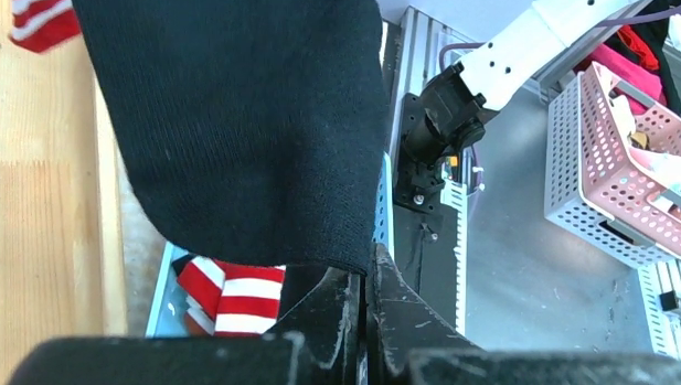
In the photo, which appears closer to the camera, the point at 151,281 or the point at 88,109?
the point at 151,281

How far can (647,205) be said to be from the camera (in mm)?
621

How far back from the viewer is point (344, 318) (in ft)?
0.289

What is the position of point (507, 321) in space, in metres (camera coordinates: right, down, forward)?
(0.213, 0.165, 0.597)

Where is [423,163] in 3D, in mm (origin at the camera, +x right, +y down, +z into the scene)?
(112, -39, 641)

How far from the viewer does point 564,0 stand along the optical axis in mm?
463

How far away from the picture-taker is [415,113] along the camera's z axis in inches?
27.14

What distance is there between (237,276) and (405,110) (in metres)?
0.374

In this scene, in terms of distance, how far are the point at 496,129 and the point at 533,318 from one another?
31.3 cm

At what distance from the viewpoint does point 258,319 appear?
40.3 centimetres

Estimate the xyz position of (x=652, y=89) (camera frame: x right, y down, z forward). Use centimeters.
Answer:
(56.3, -18.5, 82.6)

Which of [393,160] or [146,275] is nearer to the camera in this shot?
[146,275]

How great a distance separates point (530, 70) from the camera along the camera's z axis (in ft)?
1.660

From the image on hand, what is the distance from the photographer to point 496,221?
674 millimetres

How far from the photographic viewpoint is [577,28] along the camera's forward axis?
465 millimetres

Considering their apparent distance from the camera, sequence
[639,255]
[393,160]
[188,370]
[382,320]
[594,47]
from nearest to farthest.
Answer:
[188,370], [382,320], [393,160], [639,255], [594,47]

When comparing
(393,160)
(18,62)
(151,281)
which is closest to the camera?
(151,281)

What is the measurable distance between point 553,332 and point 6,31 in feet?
2.401

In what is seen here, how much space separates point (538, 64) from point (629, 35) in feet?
1.549

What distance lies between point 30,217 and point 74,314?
0.098m

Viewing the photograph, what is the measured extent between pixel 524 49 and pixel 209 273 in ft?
1.280

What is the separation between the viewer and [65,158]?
471 millimetres

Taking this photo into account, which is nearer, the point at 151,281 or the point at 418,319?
the point at 418,319
